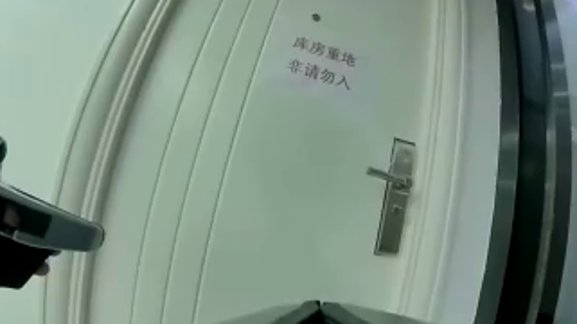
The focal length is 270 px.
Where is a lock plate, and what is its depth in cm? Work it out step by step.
Pixel: (392, 197)
Edges: (384, 253), (394, 138)
Apparent span = sqrt((394 - 384)^2 + (253 - 138)^2) = 115 px
Real span: about 33.3 cm
Distance = focal length * real span / apparent span = 270 * 33.3 / 115 = 78.2 cm
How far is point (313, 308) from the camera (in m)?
0.100
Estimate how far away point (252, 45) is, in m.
0.719
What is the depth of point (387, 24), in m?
0.825
